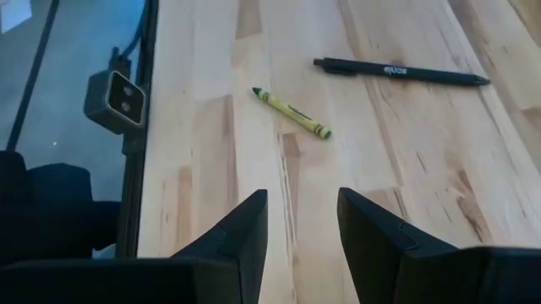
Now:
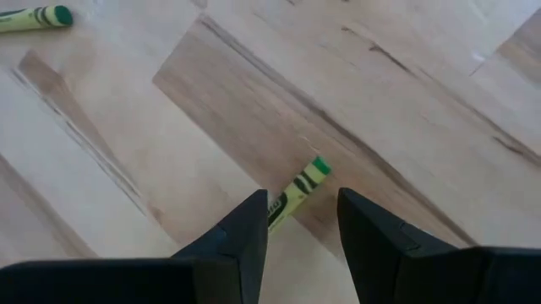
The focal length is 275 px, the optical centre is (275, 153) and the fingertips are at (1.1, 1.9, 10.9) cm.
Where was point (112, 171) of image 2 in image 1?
[288, 219]
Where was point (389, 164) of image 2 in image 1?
out of view
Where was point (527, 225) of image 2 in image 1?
out of view
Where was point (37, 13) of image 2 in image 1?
[318, 127]
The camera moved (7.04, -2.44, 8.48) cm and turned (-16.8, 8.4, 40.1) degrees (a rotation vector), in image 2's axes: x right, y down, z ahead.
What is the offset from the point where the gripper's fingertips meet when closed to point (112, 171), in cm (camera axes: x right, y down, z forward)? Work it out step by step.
In image 1: (288, 219)
Lens distortion: small
Corrected for the turn = (288, 219) rotated by (16.8, -8.4, -40.1) degrees = (262, 134)
Disparity in x = 262 - 112 = 150 px
Pixels from centre = 262 - 275 = -13 px
Depth = (focal length * move right - pixels from centre * move ahead) / disparity = (275 * 7.04 - (-13) * 8.48) / 150 = (1936 - (-110.24)) / 150 = 2046.24 / 150 = 13.6 cm
Right of the camera = (x - centre x) * depth / focal length = (112 - 275) * 13.6 / 275 = -8.1 cm
Down from the camera = (y - centre y) * depth / focal length = (171 - 153) * 13.6 / 275 = 0.9 cm
Offset = (right, down, depth) - fingertips = (-8.1, 0.9, 13.6) - (1.1, 1.9, 10.9) = (-9.2, -1.0, 2.7) cm
Between the fingers? no
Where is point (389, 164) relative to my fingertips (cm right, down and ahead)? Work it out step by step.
In image 1: out of view, so can't triangulate
Depth by eye: about 10.9 cm
Right of the camera = (x - centre x) * depth / focal length = (389 - 275) * 10.9 / 275 = 4.5 cm
Down from the camera = (y - centre y) * depth / focal length = (164 - 153) * 10.9 / 275 = 0.4 cm
Offset = (right, down, depth) - fingertips = (4.5, 0.4, 10.9) - (1.1, 1.9, 10.9) = (3.4, -1.5, 0.0) cm
Between the fingers? maybe
